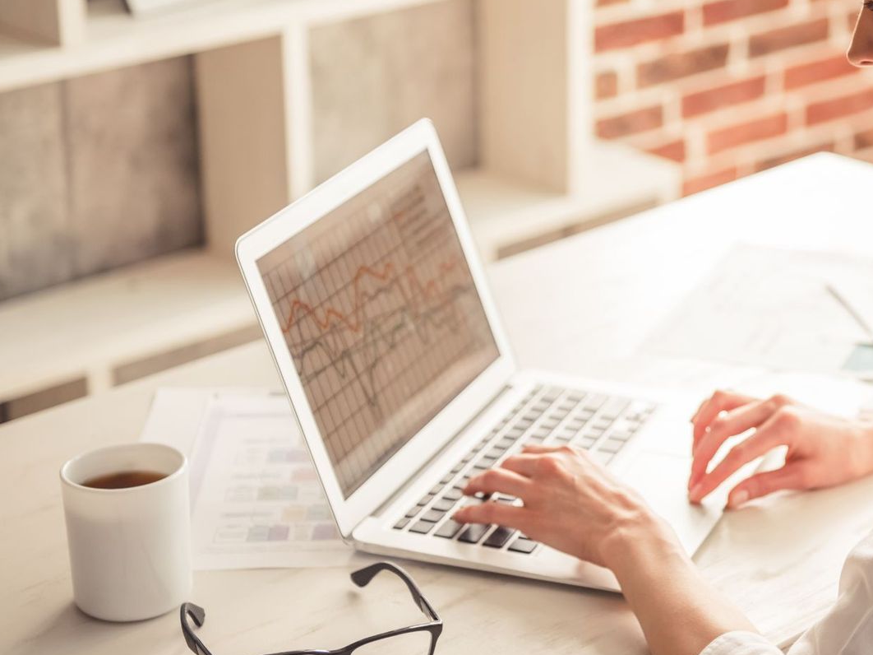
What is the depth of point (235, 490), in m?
1.357
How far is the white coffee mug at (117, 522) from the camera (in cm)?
114.8
